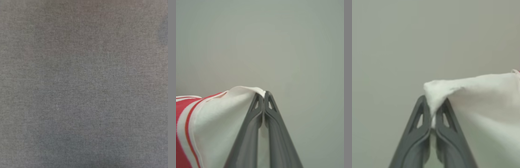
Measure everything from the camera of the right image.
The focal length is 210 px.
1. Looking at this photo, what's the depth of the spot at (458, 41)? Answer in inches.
about 14.6 inches
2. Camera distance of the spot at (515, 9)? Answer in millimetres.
about 373 millimetres
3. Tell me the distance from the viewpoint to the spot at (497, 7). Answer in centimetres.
about 36.7 centimetres
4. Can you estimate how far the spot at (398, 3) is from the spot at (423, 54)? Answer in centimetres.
about 9.3 centimetres
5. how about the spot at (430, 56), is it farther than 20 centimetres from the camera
yes
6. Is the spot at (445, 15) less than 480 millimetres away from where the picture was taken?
yes
